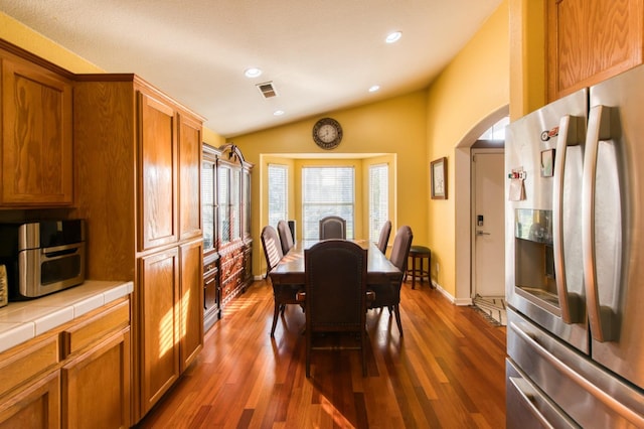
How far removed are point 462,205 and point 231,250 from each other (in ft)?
10.3

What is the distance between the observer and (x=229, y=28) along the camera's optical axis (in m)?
2.21

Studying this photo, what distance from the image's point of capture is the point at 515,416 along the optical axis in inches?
51.4

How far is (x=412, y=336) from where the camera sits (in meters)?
3.02

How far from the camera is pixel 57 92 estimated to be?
1586mm

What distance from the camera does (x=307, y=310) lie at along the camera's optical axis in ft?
7.88

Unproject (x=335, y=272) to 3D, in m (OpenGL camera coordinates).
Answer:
(0.11, -0.45, -2.34)

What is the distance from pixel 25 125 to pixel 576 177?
2287mm

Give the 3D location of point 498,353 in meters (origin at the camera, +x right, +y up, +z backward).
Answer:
(1.57, -1.24, -2.67)

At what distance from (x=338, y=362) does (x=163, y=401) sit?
134cm

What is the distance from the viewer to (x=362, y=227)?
6070 mm

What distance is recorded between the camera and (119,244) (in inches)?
67.0

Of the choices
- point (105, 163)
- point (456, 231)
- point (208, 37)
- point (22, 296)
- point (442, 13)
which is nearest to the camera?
point (22, 296)

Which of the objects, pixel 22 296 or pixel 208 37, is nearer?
pixel 22 296

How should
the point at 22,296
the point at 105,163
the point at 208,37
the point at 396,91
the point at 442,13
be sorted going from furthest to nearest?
the point at 396,91 → the point at 442,13 → the point at 208,37 → the point at 105,163 → the point at 22,296

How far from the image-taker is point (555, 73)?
137cm

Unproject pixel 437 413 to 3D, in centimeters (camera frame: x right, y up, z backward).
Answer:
(74, -128, -193)

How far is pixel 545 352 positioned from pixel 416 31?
2958 millimetres

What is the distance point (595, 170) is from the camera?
0.82 metres

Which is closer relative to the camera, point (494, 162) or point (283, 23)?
point (283, 23)

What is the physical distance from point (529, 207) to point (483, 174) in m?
3.20

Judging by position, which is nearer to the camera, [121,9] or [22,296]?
[22,296]

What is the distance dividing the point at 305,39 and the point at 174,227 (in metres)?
1.91
